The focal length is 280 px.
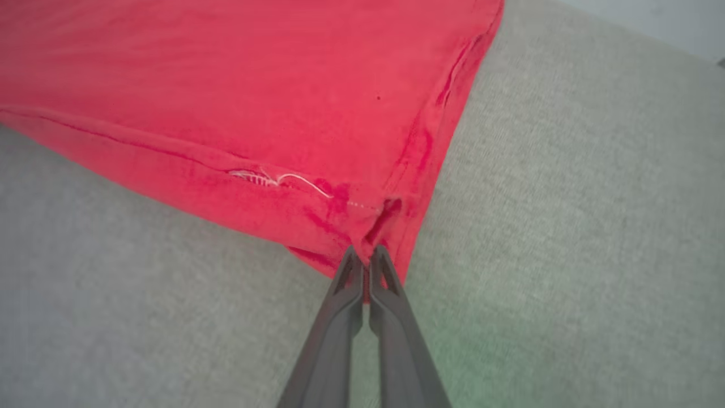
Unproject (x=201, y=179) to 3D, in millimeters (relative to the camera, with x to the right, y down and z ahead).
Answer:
(-84, -13, 147)

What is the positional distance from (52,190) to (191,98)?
0.09 m

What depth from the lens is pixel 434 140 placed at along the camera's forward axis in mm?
153

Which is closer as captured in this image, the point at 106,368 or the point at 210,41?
the point at 106,368

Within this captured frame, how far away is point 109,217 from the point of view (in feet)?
0.47

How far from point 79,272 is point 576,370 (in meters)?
0.24

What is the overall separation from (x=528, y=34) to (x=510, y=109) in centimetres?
8.0

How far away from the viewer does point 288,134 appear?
158 millimetres

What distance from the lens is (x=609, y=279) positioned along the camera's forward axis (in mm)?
131

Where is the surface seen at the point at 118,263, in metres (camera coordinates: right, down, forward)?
(-0.122, 0.030, 0.137)

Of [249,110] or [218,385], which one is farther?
[249,110]

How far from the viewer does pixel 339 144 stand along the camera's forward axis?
0.16 metres

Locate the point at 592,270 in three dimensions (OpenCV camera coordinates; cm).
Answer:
(11.1, 3.1, 13.2)

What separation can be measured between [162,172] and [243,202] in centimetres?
5.1

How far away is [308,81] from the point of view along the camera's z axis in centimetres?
17.1

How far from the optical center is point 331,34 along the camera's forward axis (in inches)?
7.18

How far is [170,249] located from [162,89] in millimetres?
102

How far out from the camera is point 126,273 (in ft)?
0.44

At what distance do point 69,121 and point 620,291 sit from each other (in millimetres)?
317

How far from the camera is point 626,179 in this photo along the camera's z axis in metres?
0.15

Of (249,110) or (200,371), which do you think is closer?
(200,371)
